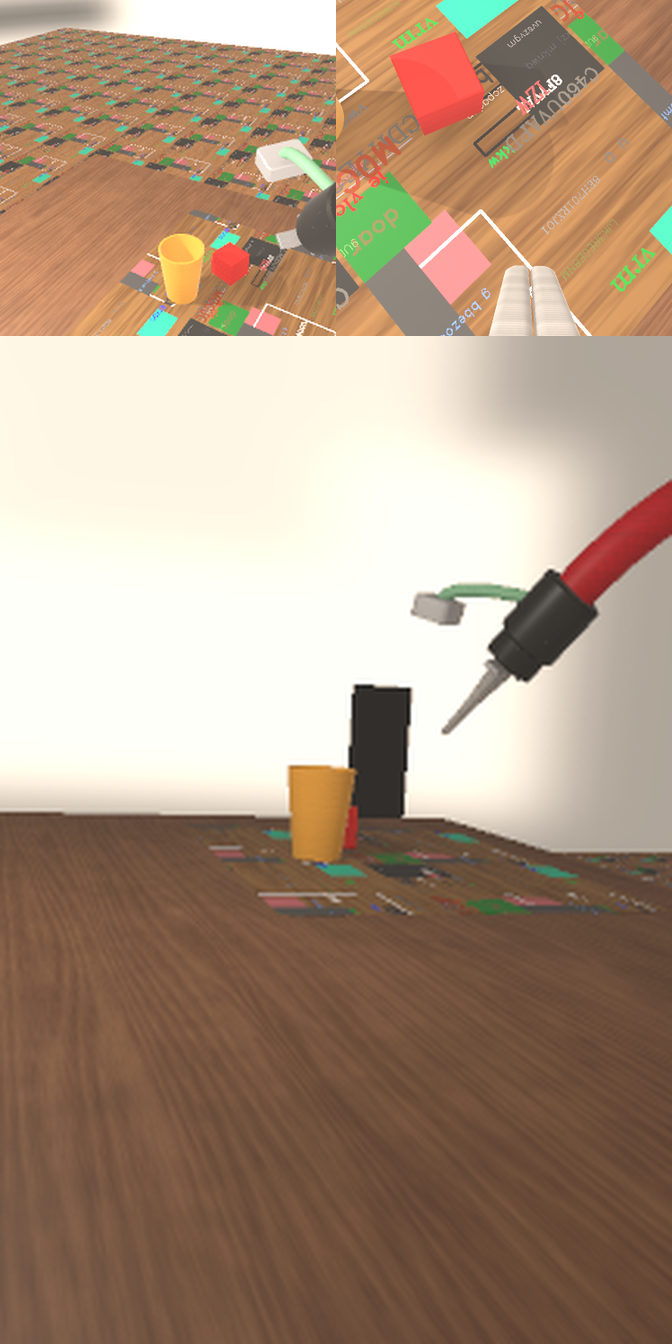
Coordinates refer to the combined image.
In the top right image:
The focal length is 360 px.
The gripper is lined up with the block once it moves 46 millimeters to the left and 18 millimeters up.
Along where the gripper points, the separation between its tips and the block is 122 millimeters.
